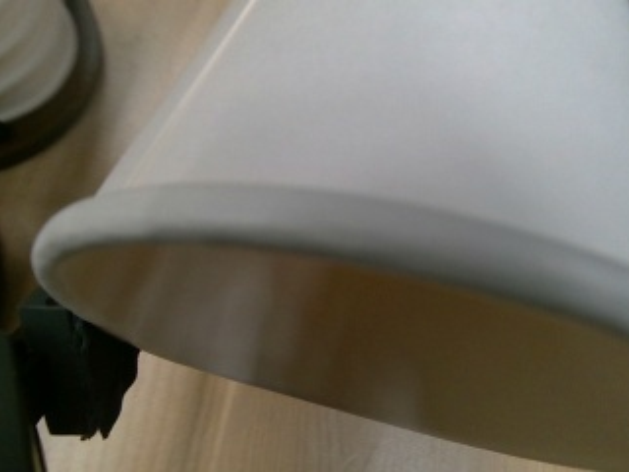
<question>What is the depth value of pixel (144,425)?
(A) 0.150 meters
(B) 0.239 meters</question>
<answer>A</answer>
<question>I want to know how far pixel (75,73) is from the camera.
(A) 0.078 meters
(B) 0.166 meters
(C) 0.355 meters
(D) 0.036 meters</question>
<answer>B</answer>
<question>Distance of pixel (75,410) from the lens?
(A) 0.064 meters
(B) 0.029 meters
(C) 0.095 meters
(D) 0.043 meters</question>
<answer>A</answer>
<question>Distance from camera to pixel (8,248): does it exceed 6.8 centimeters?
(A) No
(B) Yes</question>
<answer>B</answer>
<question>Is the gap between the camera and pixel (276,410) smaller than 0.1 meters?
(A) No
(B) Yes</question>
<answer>A</answer>
